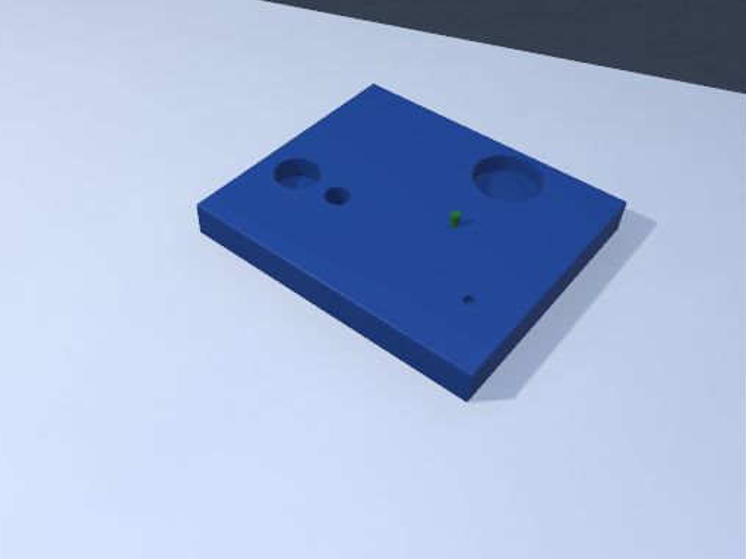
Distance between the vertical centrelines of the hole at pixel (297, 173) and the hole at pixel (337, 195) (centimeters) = 3.4 cm
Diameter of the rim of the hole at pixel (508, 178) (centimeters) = 4.8 cm
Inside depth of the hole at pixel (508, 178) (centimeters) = 1.3 cm
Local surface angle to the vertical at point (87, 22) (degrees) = 90°
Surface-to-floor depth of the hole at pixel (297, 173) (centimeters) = 1.5 cm
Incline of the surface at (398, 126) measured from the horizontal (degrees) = 0°
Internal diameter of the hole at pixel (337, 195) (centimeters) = 1.7 cm
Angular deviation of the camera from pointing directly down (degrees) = 44°
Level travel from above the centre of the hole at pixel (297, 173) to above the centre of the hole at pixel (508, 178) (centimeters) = 13.8 cm
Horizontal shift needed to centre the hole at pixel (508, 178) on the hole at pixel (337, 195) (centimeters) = 11.3 cm
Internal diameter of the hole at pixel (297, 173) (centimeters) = 3.2 cm
